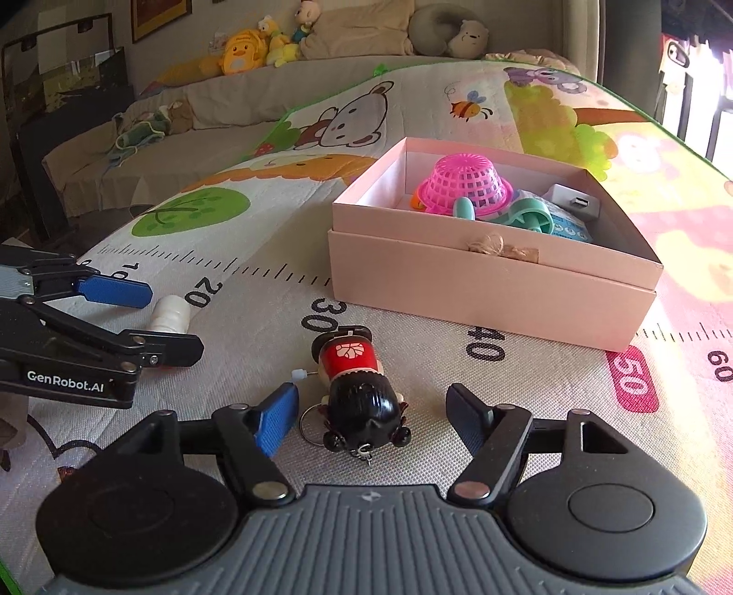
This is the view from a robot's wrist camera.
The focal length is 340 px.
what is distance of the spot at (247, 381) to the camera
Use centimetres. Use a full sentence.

The spot at (247, 381) lies at roughly 17.3 centimetres from the camera.

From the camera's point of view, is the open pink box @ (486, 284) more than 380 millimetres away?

No

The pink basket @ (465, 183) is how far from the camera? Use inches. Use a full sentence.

The z-distance from the camera to the pink basket @ (465, 183) is 9.8 inches.

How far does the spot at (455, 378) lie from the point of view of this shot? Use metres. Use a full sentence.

The z-distance from the camera to the spot at (455, 378) is 0.174 metres.

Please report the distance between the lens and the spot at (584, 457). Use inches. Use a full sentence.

The spot at (584, 457) lies at roughly 2.4 inches from the camera.

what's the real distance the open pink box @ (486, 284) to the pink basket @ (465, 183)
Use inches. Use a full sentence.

The distance of the open pink box @ (486, 284) from the pink basket @ (465, 183) is about 4.3 inches.

